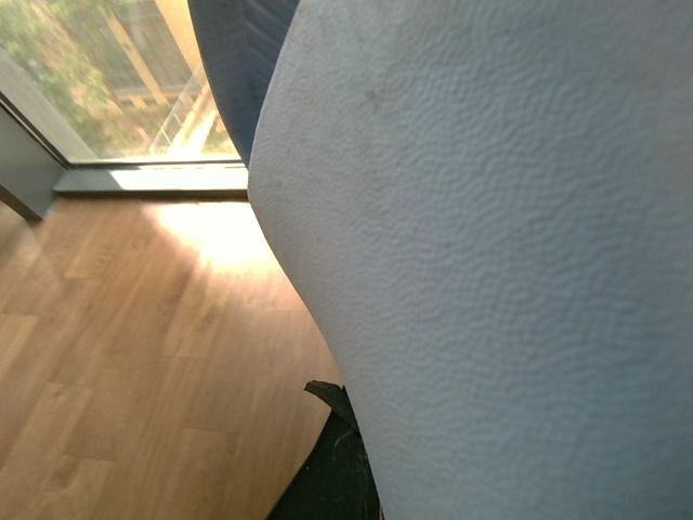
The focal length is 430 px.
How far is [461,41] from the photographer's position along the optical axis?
0.09 meters

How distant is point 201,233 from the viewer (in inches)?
42.74

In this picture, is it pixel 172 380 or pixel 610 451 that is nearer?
pixel 610 451

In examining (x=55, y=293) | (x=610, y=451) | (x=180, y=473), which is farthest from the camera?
(x=55, y=293)

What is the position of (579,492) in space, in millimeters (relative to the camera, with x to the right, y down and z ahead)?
(40, 39, 73)

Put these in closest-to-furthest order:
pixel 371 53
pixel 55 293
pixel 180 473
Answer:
pixel 371 53
pixel 180 473
pixel 55 293

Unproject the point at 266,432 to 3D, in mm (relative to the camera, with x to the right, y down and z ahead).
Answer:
(-138, 289, 748)

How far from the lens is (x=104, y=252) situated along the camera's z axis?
43.51 inches

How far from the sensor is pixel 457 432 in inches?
3.39

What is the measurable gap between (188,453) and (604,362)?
2.689 ft

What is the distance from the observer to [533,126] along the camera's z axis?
0.08m

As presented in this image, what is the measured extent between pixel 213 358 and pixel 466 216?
0.85 meters

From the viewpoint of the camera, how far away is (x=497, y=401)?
82mm

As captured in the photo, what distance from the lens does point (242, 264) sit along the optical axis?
99.9 cm

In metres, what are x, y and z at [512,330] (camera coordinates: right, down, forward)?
(0.032, 0.012, 0.082)

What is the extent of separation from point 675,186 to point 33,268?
4.466ft

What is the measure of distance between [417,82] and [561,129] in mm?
30

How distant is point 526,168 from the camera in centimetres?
8.2

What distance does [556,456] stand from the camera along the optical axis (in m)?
0.08

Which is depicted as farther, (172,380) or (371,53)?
(172,380)

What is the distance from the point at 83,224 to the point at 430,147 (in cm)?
133.0

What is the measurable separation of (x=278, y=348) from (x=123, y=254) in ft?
1.75

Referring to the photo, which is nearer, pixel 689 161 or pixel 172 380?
pixel 689 161
